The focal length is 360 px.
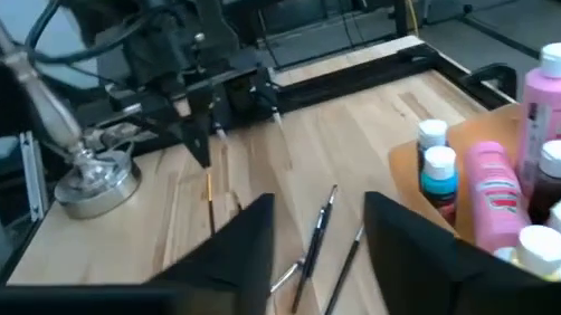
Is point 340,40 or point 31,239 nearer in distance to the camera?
point 31,239

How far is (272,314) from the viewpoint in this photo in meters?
0.368

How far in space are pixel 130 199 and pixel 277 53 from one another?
2874 mm

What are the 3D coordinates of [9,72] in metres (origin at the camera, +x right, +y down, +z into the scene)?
(-0.357, -0.113, 0.479)

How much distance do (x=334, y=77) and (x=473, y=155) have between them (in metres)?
0.366

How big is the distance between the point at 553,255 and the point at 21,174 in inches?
32.34

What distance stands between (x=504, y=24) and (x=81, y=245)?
2983mm

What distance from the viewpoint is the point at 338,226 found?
434 millimetres

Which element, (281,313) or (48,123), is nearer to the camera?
(281,313)

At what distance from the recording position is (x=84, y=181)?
575 millimetres

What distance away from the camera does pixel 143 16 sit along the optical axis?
13.31 inches

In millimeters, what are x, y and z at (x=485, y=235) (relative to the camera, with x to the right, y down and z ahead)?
(187, 71, 326)

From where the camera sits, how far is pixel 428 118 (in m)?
0.551

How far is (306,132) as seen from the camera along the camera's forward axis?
0.608 m

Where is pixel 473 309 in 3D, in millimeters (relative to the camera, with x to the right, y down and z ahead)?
(29, 23, 54)

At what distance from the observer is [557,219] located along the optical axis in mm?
258

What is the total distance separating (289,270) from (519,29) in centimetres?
279.1

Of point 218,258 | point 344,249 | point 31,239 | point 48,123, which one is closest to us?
point 218,258

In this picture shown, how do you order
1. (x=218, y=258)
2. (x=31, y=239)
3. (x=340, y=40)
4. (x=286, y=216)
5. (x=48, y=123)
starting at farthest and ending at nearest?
(x=340, y=40)
(x=31, y=239)
(x=48, y=123)
(x=286, y=216)
(x=218, y=258)

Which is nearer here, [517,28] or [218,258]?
[218,258]

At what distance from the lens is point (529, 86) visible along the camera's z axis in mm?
328

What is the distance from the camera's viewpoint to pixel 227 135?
2.188ft

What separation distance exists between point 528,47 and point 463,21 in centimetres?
67.7
